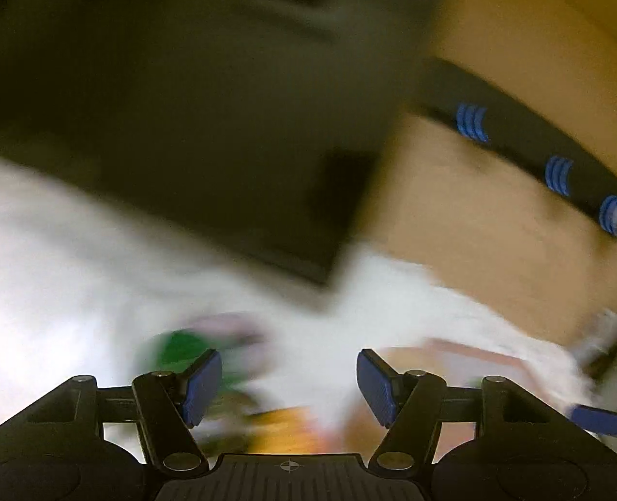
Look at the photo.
depth from camera for the point at 20,419
(in m) 0.057 m.
Say whether the point at 286,340 is located less than 0.83 m from the camera that shot this. (Y/N) Y.
What is the direct line distance between the point at 286,340 and the point at 20,419 (m)? 0.369 m.
How far does the point at 302,25 sit from the point at 243,273 (m)? 0.304 m.
Would you say the point at 293,7 or the point at 68,204 is farther from the camera? The point at 68,204.
Am I right that the point at 302,25 is closer to the camera than the point at 457,39, or not? (Y/N) Y.
I'm checking: the point at 243,273 further than 0.2 m from the camera? (Y/N) Y.
